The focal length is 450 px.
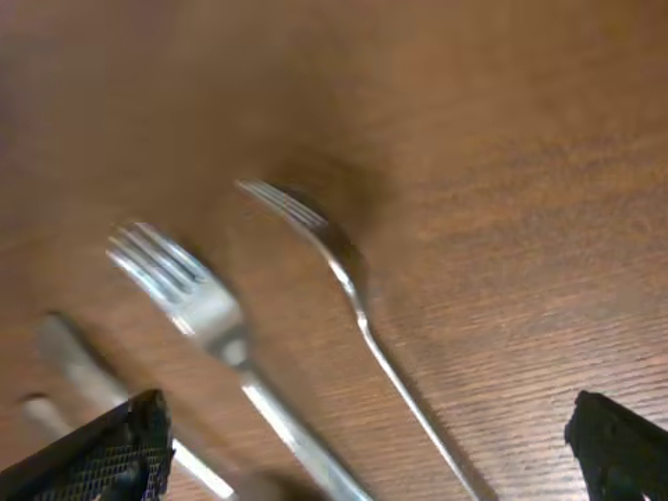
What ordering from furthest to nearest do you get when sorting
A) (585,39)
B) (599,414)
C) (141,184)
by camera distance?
(141,184)
(585,39)
(599,414)

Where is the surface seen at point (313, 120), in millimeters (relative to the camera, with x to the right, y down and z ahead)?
(-8, -57, 199)

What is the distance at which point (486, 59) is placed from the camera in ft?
0.611

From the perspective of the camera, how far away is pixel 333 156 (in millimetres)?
197

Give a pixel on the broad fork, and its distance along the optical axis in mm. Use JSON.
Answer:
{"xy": [201, 302], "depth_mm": 207}

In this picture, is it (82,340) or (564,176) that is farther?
(82,340)

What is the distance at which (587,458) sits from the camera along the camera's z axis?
85mm

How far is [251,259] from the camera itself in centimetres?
20.3

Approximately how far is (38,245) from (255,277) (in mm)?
107

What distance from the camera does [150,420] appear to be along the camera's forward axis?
91 millimetres

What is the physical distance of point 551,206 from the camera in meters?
0.181

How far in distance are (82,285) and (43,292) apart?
0.79 inches

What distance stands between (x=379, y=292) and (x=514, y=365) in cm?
6.4

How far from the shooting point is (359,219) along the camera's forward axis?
19.5 centimetres

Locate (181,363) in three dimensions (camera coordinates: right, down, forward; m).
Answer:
(-0.068, 0.051, 0.208)

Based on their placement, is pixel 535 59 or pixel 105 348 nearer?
pixel 535 59

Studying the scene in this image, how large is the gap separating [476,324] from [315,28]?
147 mm

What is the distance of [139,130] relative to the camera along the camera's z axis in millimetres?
213
